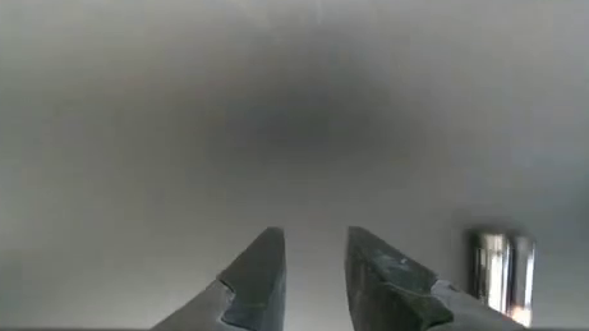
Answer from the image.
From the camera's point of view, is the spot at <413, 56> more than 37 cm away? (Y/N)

N.

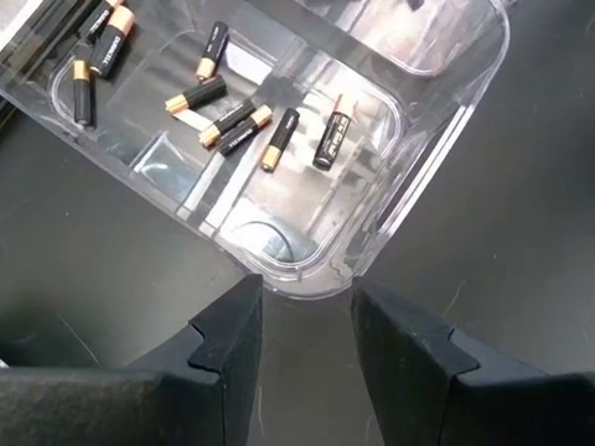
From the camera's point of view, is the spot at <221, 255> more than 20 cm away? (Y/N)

Y.

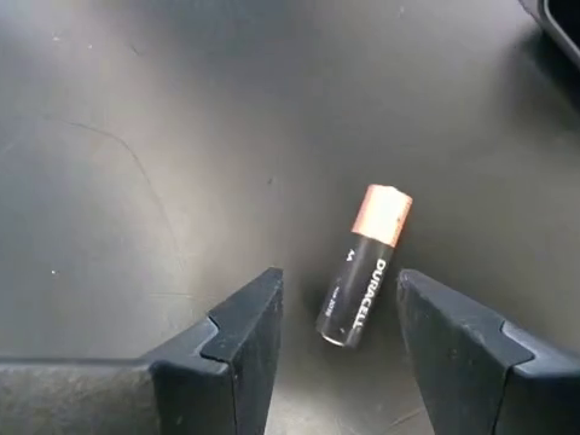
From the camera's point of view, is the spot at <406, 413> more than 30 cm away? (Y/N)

N.

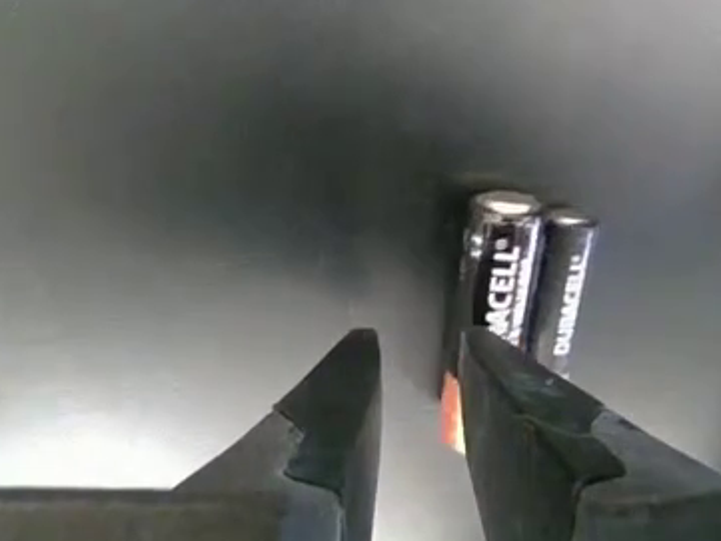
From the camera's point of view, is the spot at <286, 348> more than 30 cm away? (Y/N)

N.

